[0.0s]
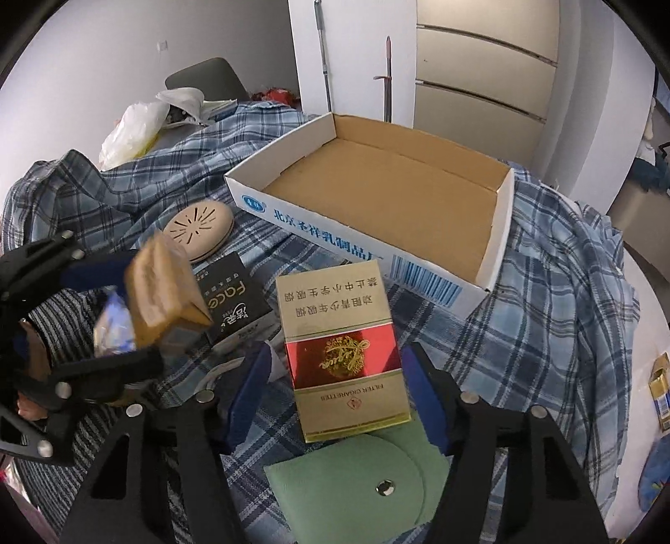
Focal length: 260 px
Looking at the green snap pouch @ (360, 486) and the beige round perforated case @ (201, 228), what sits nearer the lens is the green snap pouch.
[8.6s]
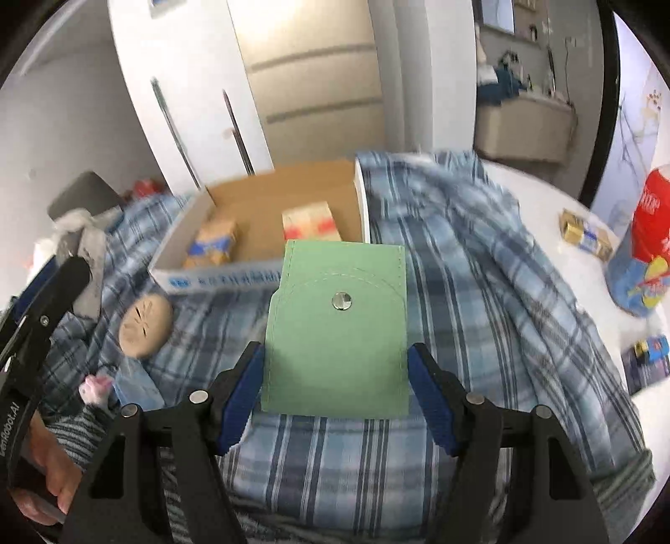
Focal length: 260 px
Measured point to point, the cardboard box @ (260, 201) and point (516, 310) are 0.359 m apart.
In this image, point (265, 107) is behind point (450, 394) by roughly 0.791 m.
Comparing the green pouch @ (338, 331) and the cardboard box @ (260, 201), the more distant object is the cardboard box.
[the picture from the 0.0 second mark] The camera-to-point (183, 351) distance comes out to 0.094 m.
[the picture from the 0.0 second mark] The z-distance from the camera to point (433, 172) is 0.268 m.
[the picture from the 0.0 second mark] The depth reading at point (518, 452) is 0.050 m.
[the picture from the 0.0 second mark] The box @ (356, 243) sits 0.176 m from the camera.
